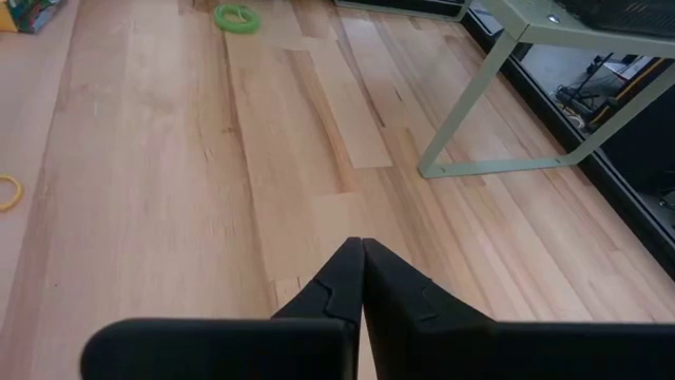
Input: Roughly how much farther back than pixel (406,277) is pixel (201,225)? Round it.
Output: 6 inches.
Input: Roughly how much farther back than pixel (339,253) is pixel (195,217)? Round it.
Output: 6 inches.
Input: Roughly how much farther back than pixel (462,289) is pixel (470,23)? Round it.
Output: 11 inches.
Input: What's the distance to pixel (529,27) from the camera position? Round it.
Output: 8 inches.
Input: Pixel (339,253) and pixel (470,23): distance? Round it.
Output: 23 inches.
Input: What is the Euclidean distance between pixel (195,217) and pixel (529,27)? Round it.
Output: 10 inches.
